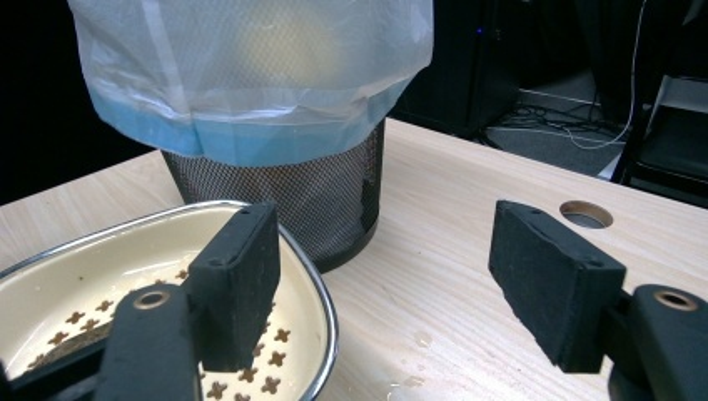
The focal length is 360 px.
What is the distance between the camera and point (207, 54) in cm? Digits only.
19.2
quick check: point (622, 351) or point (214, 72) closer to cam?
point (622, 351)
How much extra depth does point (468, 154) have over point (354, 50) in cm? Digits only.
30.0
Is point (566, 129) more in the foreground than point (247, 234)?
no
